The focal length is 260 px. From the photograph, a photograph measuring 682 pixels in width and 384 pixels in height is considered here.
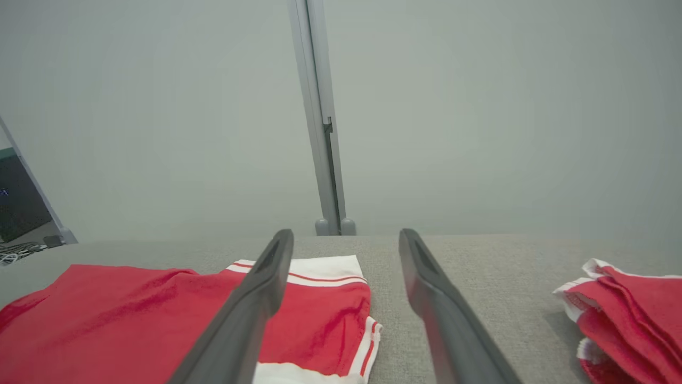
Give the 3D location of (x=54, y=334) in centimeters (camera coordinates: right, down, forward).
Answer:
(-27.5, 11.9, 24.1)

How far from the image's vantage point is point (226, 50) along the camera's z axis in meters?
0.593

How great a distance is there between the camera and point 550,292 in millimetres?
240

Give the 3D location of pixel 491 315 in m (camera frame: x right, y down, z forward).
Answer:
(0.132, 0.090, 0.224)

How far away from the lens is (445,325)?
6.7 centimetres

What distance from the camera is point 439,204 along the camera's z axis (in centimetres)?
65.7

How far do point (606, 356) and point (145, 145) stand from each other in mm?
958

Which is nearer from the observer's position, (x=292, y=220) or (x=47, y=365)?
(x=47, y=365)

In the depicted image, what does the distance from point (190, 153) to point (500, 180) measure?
2.610 ft

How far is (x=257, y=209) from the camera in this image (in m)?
0.759

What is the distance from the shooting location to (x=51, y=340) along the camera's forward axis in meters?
0.234

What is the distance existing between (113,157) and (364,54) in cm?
77.3

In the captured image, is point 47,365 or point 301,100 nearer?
point 47,365

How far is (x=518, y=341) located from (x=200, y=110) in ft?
2.507

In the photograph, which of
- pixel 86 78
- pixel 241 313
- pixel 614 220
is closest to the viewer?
pixel 241 313

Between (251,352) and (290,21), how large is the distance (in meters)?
0.657

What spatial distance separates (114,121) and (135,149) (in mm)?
87

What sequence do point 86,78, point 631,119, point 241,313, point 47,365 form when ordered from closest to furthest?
point 241,313
point 47,365
point 631,119
point 86,78

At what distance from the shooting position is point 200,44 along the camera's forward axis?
59.6 centimetres

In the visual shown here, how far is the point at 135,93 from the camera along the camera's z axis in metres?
0.672

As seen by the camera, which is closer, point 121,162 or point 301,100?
point 301,100

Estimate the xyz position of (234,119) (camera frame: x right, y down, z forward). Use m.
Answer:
(-0.262, -0.231, 0.659)

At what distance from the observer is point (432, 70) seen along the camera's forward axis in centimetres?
53.8
